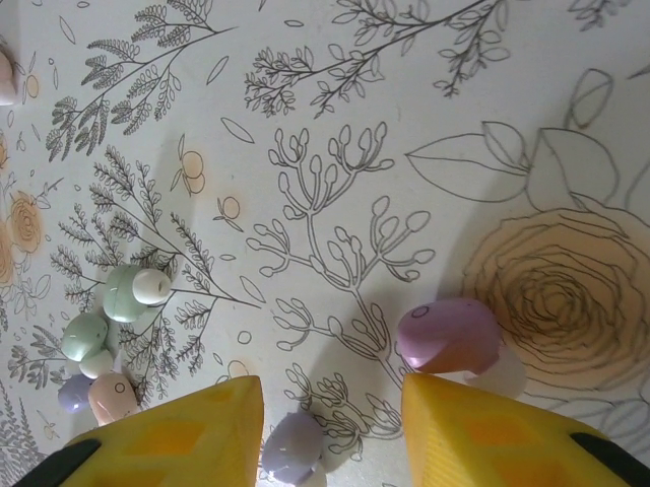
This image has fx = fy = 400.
Question: If y coordinates were measured upward from the bottom edge of the photo, which of the small greyish-lilac earbud at [295, 446] or the pinkish-lilac earbud at [447, 335] would have the larger y?
Answer: The pinkish-lilac earbud.

Question: Suppose a robot must pull the pinkish-lilac earbud at [447, 335], not push it, so it ends up further off-centre in the image. Which side of the pinkish-lilac earbud at [447, 335] should the gripper hold, right or left?
Answer: Right.

Question: If a laser dot intended for the pinkish-lilac earbud at [447, 335] fell on the small greyish-lilac earbud at [295, 446], would the dot be off to the right or left of where it should be?
Answer: Left.

